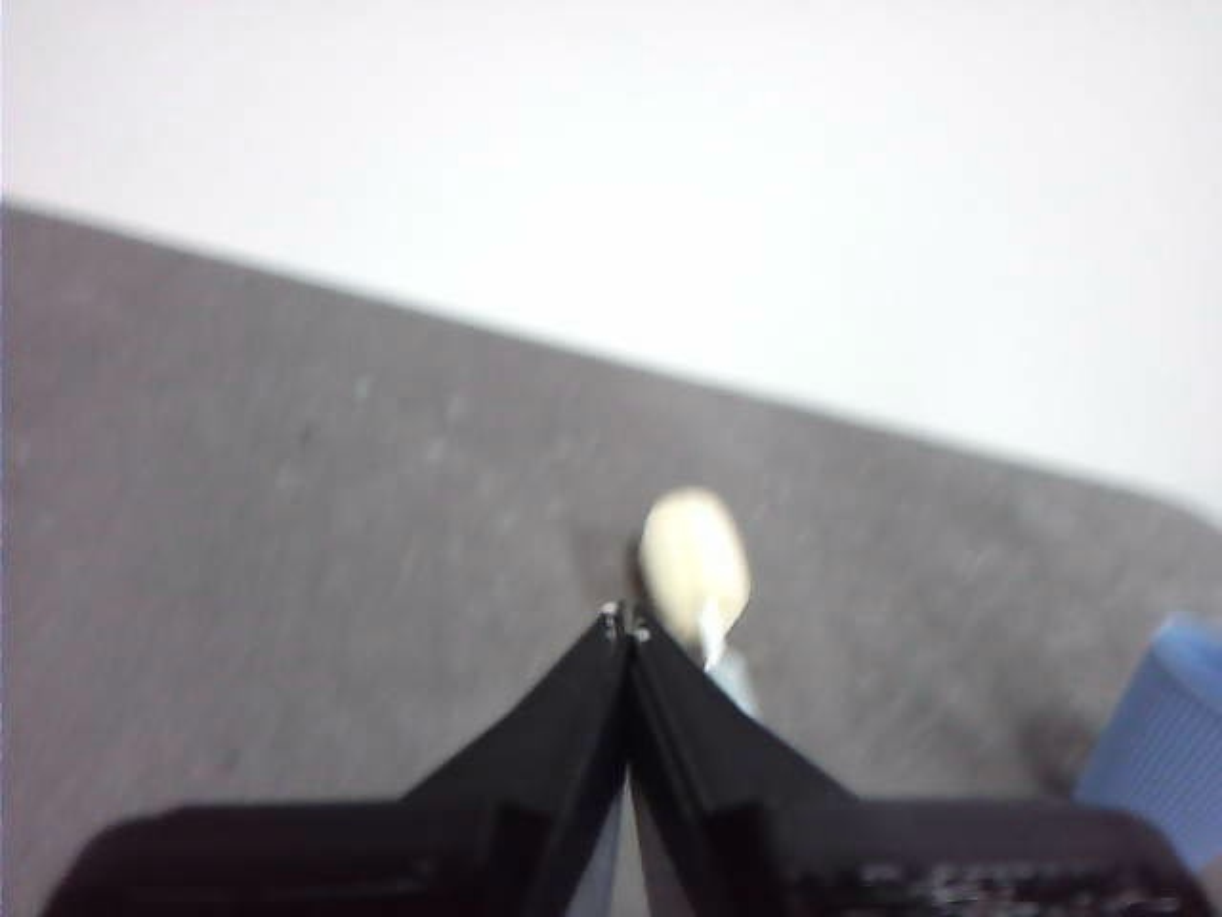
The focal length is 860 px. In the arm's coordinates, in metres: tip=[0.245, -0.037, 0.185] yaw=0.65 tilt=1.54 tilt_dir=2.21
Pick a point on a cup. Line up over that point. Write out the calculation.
Cup: pixel (1169, 734)
Going straight down, the gripper lands: below the picture
Gap right in the picture ≈ 0.296 m
Gap up in the picture ≈ 0.204 m
Picture right, in the arm's axes = (cos(yaw), sin(yaw)) = (cos(0.65), sin(0.65)) = (0.796, 0.605)
Picture up, in the arm's axes = (-sin(yaw), cos(yaw)) = (-0.605, 0.796)
Move = gap right · picture right + gap up · picture up = 0.296 · (0.796, 0.605) + 0.204 · (-0.605, 0.796) = (0.112, 0.341) m
Goal = tip + move = (0.245, -0.037) + (0.112, 0.341) = (0.357, 0.304) m
Length of the move = √(0.112² + 0.341²) = 0.359 m
Lined up before moving (within 0.02 m)? 0.359 ≥ 0.02, so no
